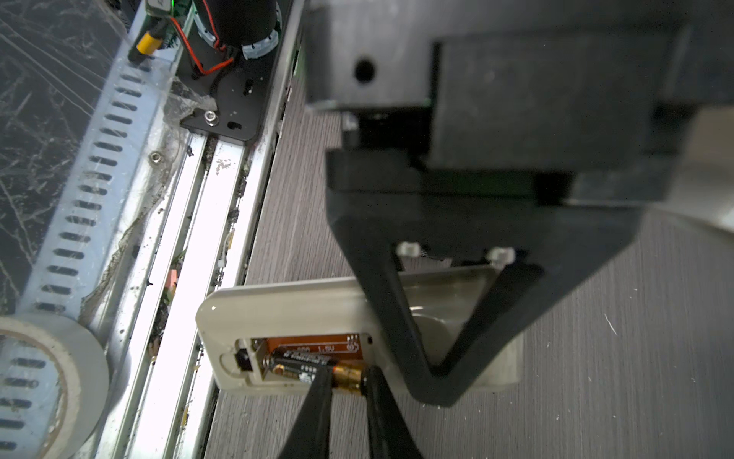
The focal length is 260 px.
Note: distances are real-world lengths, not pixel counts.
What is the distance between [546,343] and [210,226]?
0.329 metres

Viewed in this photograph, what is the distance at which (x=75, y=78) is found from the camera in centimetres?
19.6

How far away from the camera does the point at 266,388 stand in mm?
111

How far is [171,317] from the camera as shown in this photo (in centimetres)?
19.0

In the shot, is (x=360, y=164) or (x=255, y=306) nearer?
(x=360, y=164)

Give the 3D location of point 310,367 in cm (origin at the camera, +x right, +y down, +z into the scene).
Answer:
(-1.6, 5.0, 10.3)

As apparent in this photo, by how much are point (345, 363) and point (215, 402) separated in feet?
0.487

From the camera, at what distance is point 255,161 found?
222 millimetres

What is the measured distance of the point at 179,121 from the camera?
0.204m

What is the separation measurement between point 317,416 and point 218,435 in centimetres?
17.1

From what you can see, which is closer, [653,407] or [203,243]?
[203,243]

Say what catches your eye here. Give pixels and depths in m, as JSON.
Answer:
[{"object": "table", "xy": [596, 358], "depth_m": 0.265}, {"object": "battery", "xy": [302, 363], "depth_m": 0.104}]

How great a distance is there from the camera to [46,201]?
180mm

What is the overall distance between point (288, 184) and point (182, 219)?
85 millimetres

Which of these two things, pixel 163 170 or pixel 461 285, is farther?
pixel 163 170

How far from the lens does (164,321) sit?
0.190m

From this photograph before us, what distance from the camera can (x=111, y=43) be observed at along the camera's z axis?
0.206 meters

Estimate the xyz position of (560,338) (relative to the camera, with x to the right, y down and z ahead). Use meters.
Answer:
(0.213, 0.100, 0.259)
